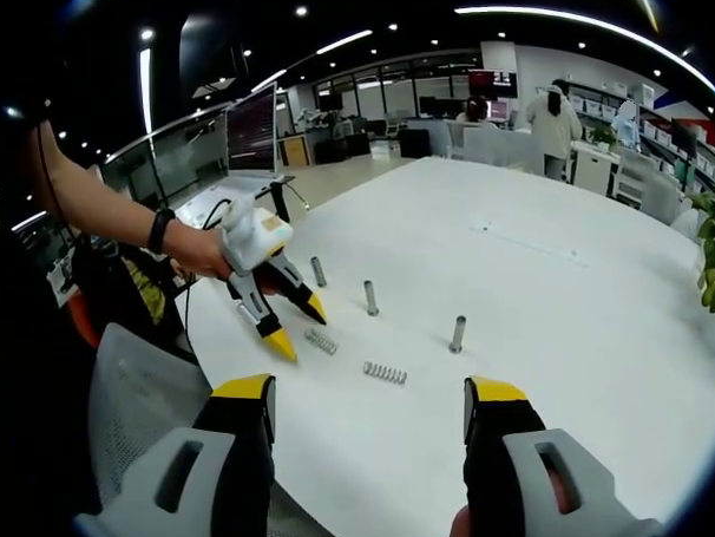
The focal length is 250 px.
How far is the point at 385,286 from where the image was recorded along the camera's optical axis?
412 millimetres

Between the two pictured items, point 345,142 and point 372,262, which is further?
point 345,142

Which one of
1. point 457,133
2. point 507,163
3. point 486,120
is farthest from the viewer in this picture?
point 457,133

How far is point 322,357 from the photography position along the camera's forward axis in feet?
1.043

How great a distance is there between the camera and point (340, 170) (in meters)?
4.242

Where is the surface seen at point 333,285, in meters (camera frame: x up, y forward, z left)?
(-0.029, 0.437, 0.042)

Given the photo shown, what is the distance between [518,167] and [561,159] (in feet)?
4.632

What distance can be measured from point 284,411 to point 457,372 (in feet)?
0.697

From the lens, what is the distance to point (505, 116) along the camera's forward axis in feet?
7.587

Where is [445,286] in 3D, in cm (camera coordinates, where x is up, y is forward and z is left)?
(-2.8, 38.7, -14.2)

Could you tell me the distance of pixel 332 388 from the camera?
276mm

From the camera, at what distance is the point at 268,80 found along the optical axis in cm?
461.9

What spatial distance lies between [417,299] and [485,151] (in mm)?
1082

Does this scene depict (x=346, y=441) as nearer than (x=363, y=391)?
Yes

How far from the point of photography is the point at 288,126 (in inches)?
204.84

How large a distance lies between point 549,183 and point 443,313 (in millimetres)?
822

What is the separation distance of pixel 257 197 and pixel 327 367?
42.4 centimetres

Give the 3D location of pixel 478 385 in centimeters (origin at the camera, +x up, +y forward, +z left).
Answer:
(-4.8, 8.7, -5.0)

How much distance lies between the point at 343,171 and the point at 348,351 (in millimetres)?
4237

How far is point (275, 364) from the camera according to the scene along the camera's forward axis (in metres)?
0.318

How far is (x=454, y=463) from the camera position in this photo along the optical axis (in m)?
0.177

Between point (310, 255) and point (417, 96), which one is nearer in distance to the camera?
point (310, 255)

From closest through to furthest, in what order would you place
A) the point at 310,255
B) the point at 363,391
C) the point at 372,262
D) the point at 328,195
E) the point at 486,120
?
the point at 363,391 < the point at 372,262 < the point at 310,255 < the point at 486,120 < the point at 328,195
